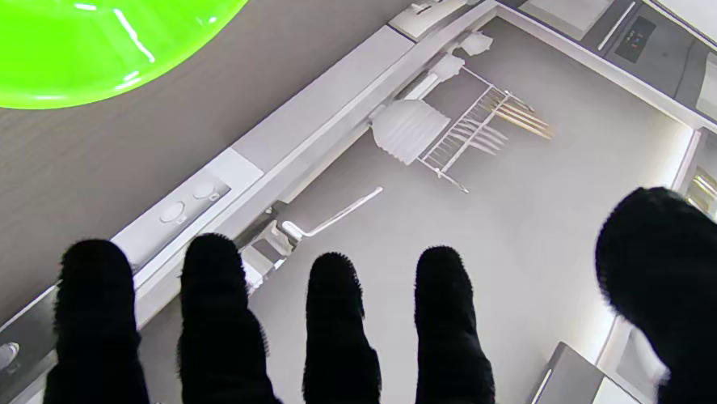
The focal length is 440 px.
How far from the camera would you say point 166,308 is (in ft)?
1.423

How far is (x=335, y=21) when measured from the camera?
52.6cm

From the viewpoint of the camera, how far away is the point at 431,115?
0.617 meters

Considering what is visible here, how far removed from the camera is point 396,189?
0.552 m

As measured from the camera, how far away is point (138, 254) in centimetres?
45.3

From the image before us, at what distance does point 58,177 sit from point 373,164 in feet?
1.151

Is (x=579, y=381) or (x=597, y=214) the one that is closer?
(x=579, y=381)

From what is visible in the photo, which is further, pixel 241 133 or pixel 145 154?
pixel 241 133

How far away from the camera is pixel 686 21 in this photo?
97.9cm

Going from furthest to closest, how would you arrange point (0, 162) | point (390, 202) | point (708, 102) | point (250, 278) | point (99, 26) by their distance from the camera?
point (708, 102), point (390, 202), point (250, 278), point (0, 162), point (99, 26)

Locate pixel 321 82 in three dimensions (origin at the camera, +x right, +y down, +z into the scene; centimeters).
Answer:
(-5.3, -16.3, 61.1)

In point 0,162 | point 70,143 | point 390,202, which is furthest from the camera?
point 390,202

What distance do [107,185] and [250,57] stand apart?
177mm

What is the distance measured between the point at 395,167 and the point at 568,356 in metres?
0.286

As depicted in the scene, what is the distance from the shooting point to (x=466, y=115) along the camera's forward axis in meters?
0.635

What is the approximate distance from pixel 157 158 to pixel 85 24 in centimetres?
23.8

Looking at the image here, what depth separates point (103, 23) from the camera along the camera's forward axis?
0.194 metres

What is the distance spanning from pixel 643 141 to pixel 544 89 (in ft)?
0.533

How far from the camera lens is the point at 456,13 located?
0.748m

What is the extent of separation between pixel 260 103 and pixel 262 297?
9.05 inches

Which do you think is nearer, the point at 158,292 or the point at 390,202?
the point at 158,292

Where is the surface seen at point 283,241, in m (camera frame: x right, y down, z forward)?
(-0.085, 0.044, 0.489)

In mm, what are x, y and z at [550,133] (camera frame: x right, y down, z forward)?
(270, -97, 657)
